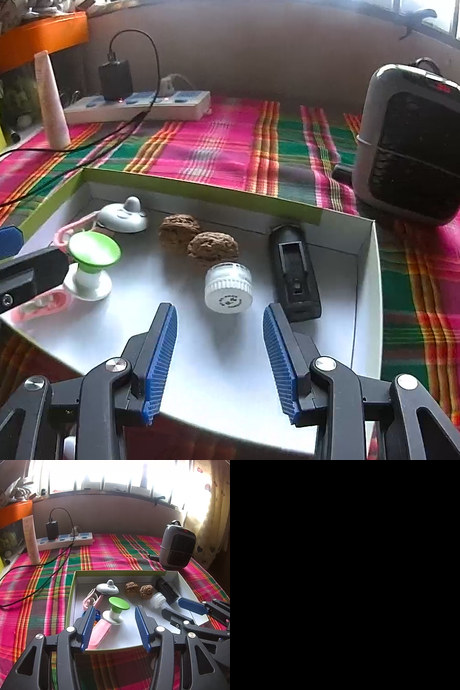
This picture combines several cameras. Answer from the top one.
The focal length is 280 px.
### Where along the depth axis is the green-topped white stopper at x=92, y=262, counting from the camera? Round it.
roughly 6 in

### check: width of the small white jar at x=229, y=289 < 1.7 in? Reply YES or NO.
YES

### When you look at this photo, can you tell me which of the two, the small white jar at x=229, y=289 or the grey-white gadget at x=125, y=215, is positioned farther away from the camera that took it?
the grey-white gadget

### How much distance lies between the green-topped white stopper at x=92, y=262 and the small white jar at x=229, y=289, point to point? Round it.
roughly 3 in

